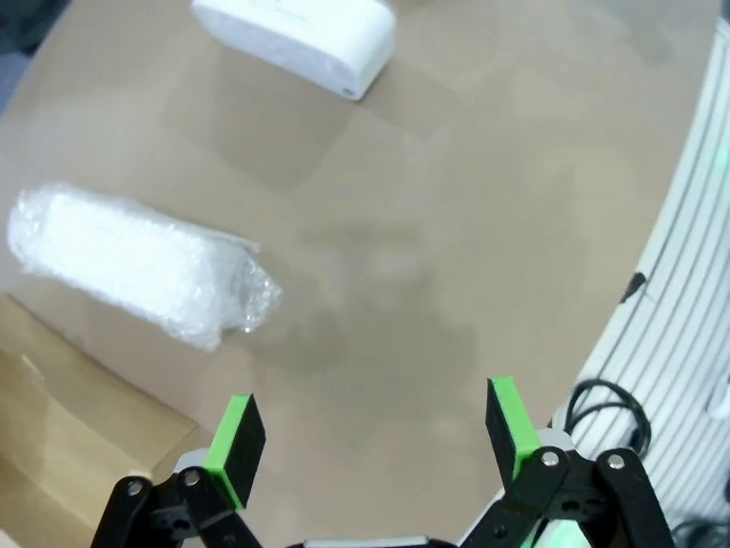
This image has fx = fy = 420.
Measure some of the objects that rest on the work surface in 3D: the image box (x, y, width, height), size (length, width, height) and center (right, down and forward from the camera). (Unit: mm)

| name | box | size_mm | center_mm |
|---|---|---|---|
| bubble wrapped package | [8, 184, 274, 168] | [187, 64, 82] | [-151, -13, 249] |

